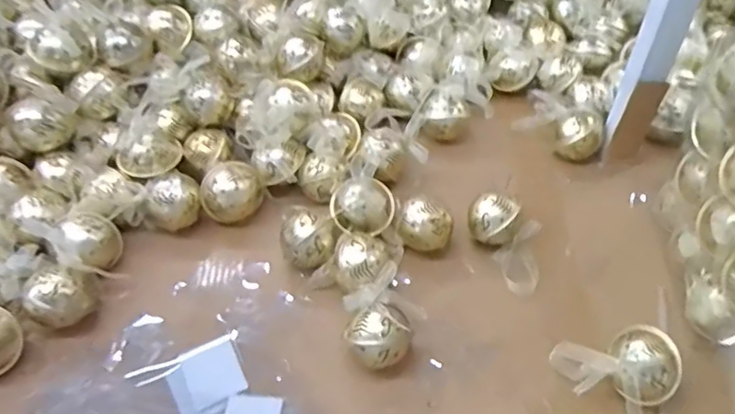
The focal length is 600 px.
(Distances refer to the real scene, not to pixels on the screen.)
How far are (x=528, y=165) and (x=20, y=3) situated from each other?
0.634 metres

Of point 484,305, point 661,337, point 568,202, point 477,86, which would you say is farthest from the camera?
point 477,86

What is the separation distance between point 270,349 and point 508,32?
19.31 inches

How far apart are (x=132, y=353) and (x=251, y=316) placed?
4.16 inches

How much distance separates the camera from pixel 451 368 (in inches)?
20.40

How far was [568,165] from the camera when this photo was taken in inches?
26.48

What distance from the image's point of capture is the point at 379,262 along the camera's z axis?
54.4 cm

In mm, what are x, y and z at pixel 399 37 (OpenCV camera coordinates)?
(41, -209, 741)

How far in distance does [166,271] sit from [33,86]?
0.268 meters

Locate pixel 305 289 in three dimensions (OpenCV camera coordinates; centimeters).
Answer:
(-5.9, 8.0, 59.2)

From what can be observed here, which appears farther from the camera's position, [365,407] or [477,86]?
[477,86]

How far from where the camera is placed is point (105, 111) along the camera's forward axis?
673mm

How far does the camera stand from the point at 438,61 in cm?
73.9

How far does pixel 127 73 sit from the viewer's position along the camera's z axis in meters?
0.688

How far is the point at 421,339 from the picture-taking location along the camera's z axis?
0.535 metres

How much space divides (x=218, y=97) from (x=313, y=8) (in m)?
0.170

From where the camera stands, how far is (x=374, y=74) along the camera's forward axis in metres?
0.723

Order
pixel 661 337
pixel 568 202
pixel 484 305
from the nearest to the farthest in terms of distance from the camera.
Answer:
pixel 661 337 < pixel 484 305 < pixel 568 202

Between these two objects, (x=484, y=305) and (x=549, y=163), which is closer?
(x=484, y=305)

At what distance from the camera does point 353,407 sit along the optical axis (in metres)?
0.499

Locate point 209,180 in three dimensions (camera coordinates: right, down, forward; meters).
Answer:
(-0.157, -0.026, 0.618)

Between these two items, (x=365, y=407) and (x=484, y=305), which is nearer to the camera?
(x=365, y=407)

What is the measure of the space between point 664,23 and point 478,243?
0.873ft
